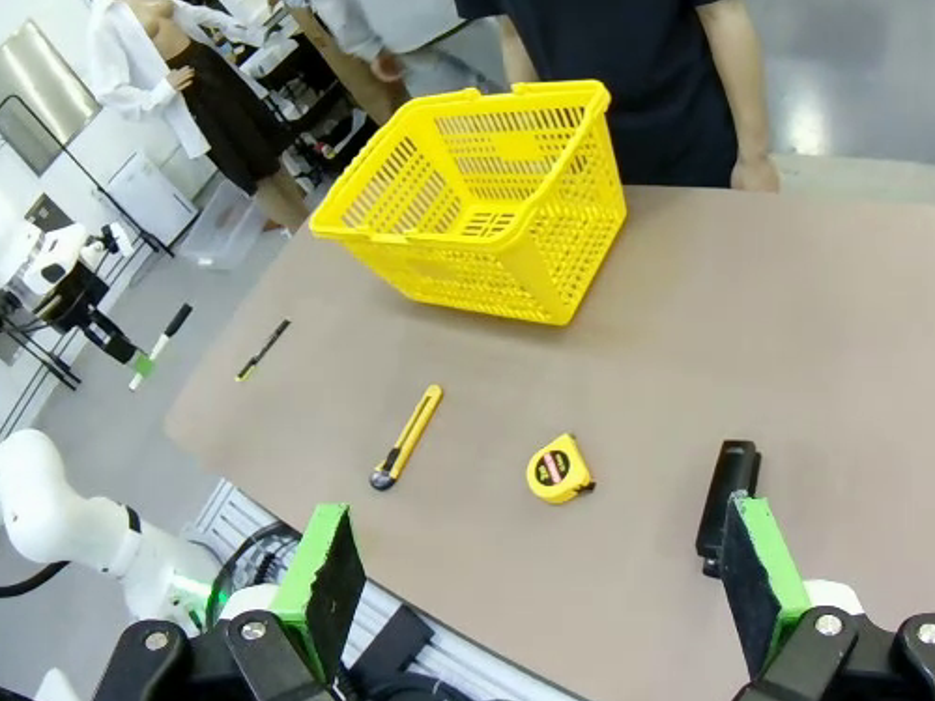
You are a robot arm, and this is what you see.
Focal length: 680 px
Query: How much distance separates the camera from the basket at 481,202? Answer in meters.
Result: 1.003 m
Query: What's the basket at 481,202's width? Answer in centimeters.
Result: 39.6 cm
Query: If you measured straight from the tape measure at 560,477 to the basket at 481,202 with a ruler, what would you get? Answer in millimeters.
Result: 490 mm
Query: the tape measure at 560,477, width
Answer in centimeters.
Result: 5.8 cm
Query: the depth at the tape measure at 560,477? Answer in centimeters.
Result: 64.8 cm
